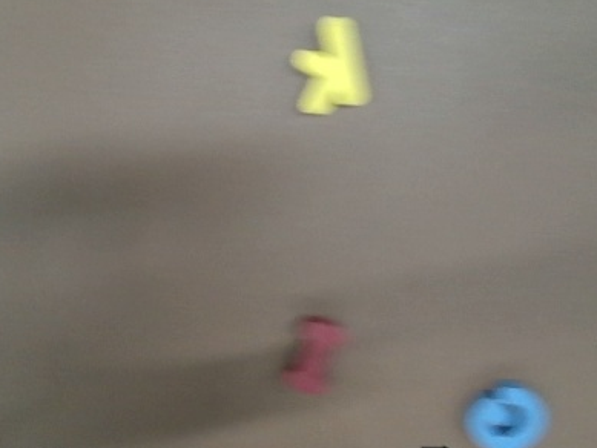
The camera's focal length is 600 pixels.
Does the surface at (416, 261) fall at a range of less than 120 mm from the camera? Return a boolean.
False

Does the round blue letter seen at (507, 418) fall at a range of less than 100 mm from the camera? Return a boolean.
False

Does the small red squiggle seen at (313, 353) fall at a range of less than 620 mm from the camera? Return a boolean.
True

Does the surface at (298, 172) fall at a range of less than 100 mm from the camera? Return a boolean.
False

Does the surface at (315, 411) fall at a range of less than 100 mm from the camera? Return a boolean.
False

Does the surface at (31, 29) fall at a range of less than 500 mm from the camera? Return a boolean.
True

